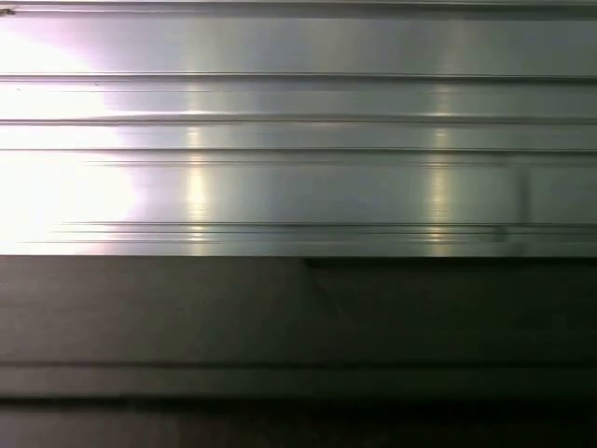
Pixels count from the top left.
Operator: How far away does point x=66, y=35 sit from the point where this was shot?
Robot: I'd estimate 19.9 centimeters.
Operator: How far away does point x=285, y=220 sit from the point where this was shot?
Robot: I'd estimate 22.8 centimeters.
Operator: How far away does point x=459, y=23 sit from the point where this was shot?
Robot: I'd estimate 19.9 centimeters.
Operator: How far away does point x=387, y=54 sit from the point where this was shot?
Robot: I'd estimate 19.9 centimeters.
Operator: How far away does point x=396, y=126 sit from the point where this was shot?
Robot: I'd estimate 21.2 centimeters.
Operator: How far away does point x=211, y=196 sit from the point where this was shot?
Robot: I'd estimate 22.3 centimeters.
